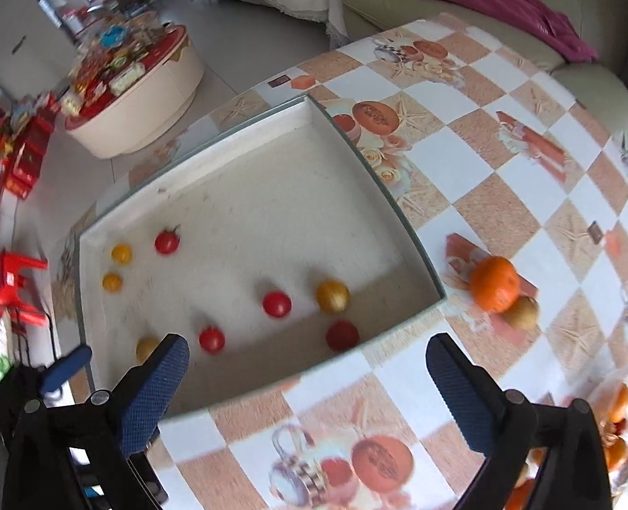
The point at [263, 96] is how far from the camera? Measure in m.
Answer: Roughly 0.289 m
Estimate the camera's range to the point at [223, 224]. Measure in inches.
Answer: Roughly 9.2 in
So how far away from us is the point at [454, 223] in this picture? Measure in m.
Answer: Roughly 0.205 m
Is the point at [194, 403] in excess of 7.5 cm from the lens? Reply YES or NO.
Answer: YES
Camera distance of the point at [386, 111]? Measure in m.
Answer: Roughly 0.252 m
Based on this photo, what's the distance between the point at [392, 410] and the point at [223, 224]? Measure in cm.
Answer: Roughly 19.8 cm
